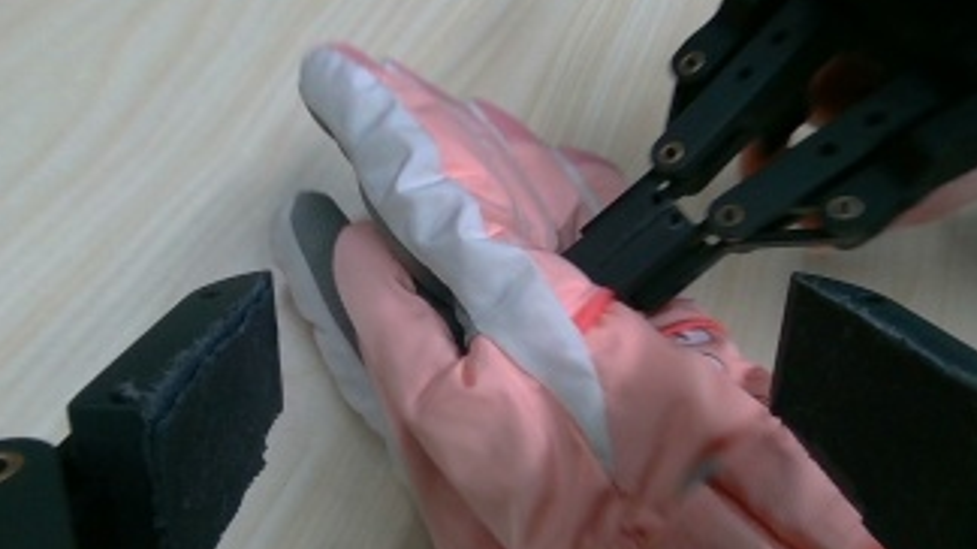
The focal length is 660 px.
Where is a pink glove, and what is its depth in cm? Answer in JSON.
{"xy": [631, 505], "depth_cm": 12.1}
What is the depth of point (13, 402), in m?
0.17
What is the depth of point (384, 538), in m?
0.17
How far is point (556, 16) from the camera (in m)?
0.30
